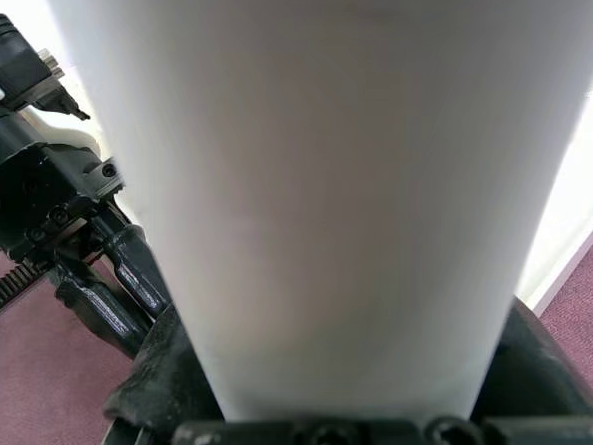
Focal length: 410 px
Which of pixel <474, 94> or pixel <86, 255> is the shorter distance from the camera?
pixel <474, 94>
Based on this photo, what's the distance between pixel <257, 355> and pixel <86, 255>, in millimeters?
95 millimeters
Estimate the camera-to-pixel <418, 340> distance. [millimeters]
63 millimeters
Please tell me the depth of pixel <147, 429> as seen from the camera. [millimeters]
63 millimeters
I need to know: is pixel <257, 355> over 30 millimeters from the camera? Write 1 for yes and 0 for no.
1
